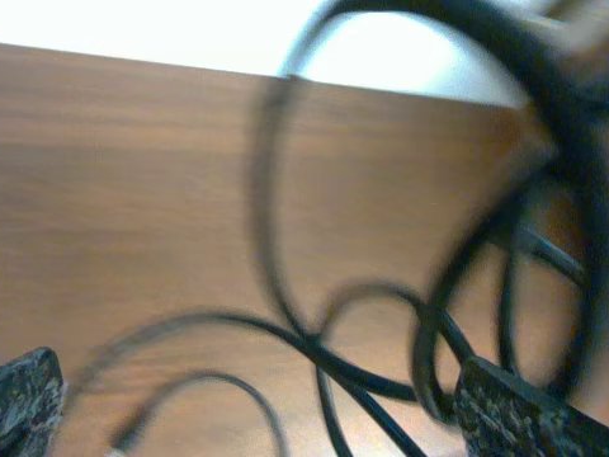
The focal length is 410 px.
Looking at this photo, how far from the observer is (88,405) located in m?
0.338

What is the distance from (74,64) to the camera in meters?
0.489

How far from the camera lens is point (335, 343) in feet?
1.553

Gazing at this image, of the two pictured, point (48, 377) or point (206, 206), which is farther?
point (206, 206)

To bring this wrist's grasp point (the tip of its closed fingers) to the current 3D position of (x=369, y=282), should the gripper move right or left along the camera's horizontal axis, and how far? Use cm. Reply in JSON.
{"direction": "right", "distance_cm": 9.1}

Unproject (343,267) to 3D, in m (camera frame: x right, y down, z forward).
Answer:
(0.047, 0.049, 0.528)

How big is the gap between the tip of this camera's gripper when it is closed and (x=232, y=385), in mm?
335

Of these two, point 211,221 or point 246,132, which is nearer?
point 211,221

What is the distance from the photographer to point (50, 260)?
1.235ft

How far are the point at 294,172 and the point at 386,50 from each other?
26.4cm

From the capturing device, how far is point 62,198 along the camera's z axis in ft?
1.341

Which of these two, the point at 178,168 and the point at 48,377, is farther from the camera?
the point at 178,168

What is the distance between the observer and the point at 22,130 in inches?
16.61

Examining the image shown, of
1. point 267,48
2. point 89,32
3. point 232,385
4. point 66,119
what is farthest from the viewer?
point 267,48

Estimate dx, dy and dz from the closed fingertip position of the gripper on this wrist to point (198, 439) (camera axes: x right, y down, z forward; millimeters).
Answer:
(-87, 158, 270)

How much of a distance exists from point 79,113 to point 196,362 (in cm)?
31.8

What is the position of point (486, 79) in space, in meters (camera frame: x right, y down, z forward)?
(0.340, -0.281, 0.805)

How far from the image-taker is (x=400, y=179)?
65.4 centimetres

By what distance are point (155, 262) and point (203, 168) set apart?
14.1cm

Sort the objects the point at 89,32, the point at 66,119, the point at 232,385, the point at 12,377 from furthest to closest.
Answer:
the point at 89,32 > the point at 66,119 > the point at 232,385 > the point at 12,377

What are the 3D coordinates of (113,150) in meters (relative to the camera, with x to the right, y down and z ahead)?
(-0.222, -0.091, 0.460)

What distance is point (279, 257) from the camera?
493mm

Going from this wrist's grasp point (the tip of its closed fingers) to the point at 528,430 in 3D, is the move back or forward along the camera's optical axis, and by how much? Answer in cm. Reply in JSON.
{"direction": "back", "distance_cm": 1.9}

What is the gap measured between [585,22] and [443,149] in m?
0.301

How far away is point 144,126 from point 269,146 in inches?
6.54

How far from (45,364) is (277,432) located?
1.185 ft

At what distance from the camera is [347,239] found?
1.810 ft
